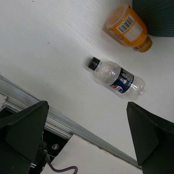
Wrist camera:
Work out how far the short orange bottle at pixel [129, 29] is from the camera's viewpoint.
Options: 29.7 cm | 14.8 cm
29.7 cm
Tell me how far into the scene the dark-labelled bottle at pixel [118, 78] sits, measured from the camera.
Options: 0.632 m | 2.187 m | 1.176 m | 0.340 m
0.340 m
